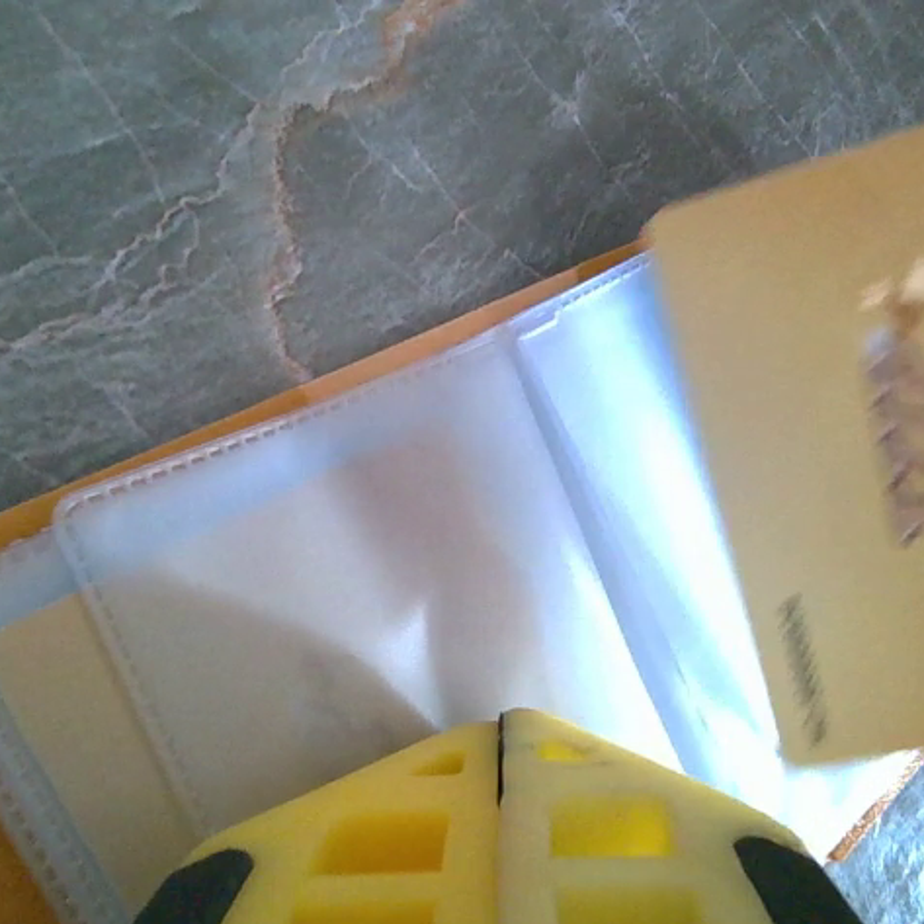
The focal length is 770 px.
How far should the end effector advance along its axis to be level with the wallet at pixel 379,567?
10 mm

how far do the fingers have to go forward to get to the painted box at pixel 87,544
Not in frame

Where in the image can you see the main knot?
Can't see any main knot

